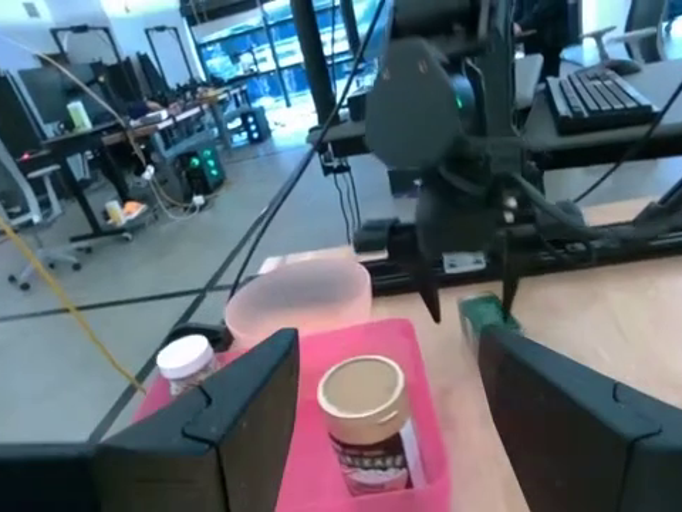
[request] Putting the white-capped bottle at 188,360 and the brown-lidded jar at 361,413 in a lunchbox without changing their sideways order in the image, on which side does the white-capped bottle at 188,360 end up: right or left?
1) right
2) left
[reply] 2
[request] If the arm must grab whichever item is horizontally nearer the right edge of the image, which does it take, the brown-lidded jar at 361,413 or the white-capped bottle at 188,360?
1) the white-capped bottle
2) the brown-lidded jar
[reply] 2
